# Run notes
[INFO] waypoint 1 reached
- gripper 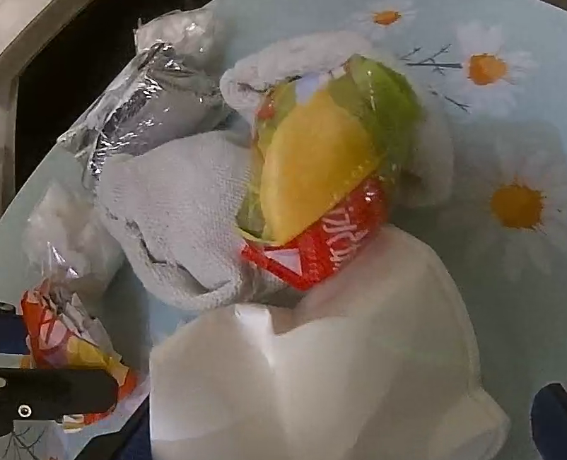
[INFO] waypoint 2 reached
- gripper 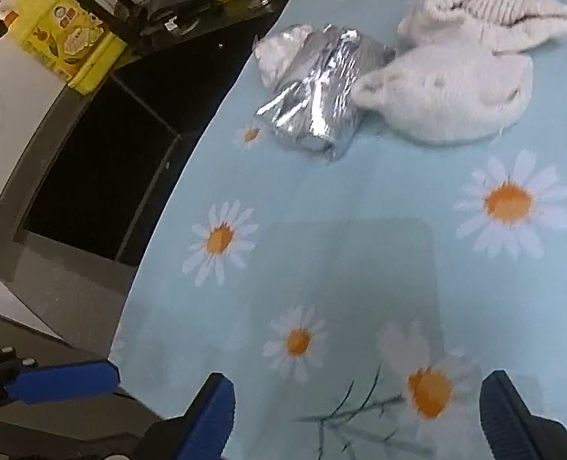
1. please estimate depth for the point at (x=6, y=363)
~183 mm
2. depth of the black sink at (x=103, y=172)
~694 mm
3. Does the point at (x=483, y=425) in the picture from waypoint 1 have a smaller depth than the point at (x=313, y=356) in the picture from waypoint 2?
yes
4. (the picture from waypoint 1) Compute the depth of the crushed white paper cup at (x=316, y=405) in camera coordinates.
~95 mm
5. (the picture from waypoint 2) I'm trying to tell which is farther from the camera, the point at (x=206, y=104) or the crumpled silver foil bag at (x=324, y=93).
the point at (x=206, y=104)
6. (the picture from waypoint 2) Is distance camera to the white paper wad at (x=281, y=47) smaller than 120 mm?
no
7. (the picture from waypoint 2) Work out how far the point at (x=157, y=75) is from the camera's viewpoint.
~636 mm
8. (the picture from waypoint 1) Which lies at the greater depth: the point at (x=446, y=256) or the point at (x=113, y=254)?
the point at (x=113, y=254)
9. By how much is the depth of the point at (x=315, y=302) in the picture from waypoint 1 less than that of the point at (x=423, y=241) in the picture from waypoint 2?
90 mm
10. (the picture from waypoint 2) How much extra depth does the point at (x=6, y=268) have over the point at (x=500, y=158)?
~369 mm
